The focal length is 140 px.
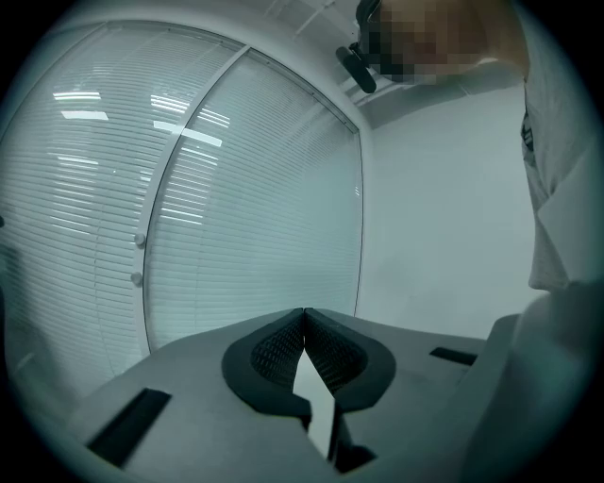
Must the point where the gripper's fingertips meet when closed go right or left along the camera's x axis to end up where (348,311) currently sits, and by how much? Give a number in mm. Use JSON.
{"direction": "right", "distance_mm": 316}

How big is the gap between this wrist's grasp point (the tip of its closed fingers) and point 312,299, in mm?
637

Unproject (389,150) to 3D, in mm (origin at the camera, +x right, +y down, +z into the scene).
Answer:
(778, -819, 1023)

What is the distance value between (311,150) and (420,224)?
33.05 inches

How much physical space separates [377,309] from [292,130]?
1213 mm

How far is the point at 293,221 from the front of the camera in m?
0.638

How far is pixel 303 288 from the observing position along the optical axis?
2.172 feet

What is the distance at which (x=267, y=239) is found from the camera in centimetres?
55.7

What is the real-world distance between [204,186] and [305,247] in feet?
1.598

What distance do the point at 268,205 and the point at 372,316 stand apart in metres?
0.957

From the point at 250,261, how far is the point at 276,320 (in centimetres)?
45.9

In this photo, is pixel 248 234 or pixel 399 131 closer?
pixel 248 234

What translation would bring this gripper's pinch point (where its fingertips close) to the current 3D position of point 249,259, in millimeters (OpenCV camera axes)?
(-202, 13, 400)

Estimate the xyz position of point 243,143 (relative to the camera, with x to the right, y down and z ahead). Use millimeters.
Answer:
(-237, -403, 491)

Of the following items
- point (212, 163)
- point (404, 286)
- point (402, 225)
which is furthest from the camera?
point (402, 225)

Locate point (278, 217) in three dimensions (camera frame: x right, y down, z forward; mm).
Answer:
(-97, -105, 591)

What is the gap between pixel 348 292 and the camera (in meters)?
0.895

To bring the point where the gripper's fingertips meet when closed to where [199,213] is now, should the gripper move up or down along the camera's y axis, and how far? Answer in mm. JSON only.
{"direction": "up", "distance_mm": 147}

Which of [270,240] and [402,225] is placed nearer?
[270,240]

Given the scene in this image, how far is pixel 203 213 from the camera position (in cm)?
41.3

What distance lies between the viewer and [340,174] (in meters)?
0.874

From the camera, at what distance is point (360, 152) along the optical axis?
1.072m

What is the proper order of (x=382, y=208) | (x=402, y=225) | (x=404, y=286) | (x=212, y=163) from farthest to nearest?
(x=382, y=208) → (x=402, y=225) → (x=404, y=286) → (x=212, y=163)

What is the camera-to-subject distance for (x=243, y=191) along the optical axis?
1.631 feet

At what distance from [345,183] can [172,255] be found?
39.25 inches

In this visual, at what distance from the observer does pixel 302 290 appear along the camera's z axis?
2.157 ft

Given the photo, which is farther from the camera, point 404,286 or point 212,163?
point 404,286
